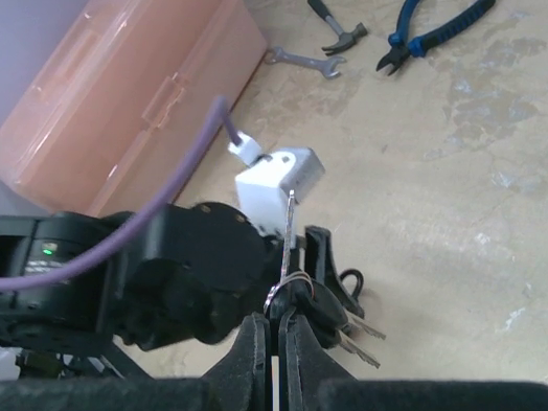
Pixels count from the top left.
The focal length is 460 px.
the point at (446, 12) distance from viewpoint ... 57.6cm
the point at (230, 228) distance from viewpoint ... 26.2cm
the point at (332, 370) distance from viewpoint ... 8.9cm
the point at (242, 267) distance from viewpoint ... 25.4cm
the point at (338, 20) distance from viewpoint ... 69.5cm
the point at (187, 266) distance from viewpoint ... 24.1cm
